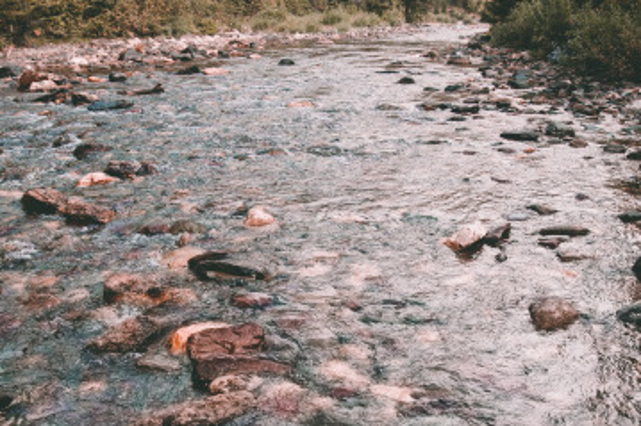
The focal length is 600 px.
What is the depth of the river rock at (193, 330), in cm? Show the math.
Edge pixels: (170, 352), (221, 321)
Physical size: about 28.9 cm
Size in pixels = sqrt((221 - 170)^2 + (352 - 321)^2) = 60 px
Distance = focal length * physical size / size in pixels = 600 * 28.9 / 60 = 289.0 cm
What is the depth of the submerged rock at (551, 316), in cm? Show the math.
Edge pixels: (529, 314), (579, 314)
Physical size: about 25.9 cm
Size in pixels = 579 - 529 = 50 px
Distance = focal length * physical size / size in pixels = 600 * 25.9 / 50 = 310.8 cm
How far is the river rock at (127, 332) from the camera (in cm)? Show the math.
Edge pixels: (96, 353), (160, 318)
Physical size: about 36.2 cm
Size in pixels = sqrt((160 - 96)^2 + (353 - 318)^2) = 73 px
Distance = focal length * physical size / size in pixels = 600 * 36.2 / 73 = 297.5 cm
